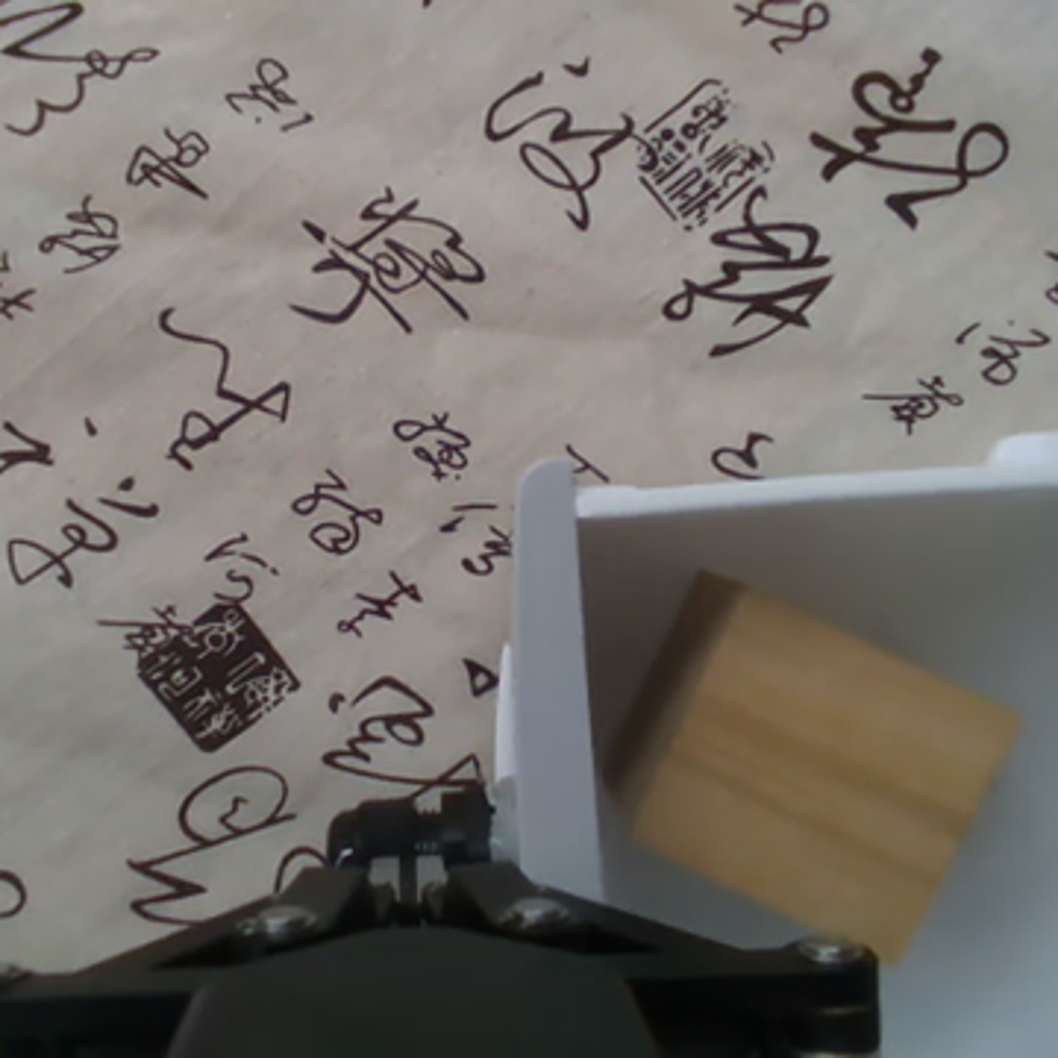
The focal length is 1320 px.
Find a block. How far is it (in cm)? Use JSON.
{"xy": [809, 759], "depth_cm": 27.3}
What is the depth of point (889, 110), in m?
0.328
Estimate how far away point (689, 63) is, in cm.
33.0
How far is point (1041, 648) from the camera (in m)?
0.331
